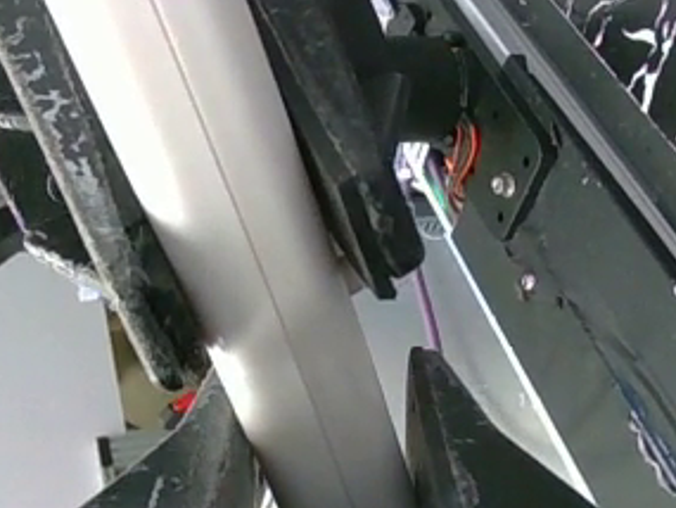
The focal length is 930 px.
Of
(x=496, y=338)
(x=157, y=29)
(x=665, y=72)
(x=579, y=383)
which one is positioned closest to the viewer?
(x=157, y=29)

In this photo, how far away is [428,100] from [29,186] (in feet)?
1.296

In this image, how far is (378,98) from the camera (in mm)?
149

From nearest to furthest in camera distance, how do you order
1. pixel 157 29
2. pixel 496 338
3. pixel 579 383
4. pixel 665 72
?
pixel 157 29 → pixel 665 72 → pixel 579 383 → pixel 496 338

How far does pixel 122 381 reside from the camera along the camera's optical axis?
272.6cm

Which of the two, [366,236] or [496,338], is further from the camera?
[496,338]

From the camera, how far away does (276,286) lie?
0.308 ft

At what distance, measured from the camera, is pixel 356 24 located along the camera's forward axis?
155 millimetres

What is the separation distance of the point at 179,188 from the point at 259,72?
13 mm

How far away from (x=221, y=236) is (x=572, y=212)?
40.0cm

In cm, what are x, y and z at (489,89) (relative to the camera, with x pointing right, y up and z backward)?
(8.5, 9.2, -51.9)

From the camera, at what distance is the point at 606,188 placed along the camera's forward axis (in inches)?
17.38

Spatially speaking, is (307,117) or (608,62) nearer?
(307,117)

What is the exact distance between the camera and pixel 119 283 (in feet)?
0.288

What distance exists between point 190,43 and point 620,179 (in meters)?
0.385

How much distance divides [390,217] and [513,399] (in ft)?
1.498

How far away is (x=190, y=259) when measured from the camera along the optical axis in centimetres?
9.0

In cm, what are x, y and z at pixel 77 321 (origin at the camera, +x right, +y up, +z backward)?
(-77.8, -20.1, -279.3)

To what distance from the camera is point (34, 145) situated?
14.9cm

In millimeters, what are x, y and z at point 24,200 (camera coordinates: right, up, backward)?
(-51, 9, -153)

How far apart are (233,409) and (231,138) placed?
0.034 meters

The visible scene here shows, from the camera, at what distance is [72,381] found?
2.653 metres
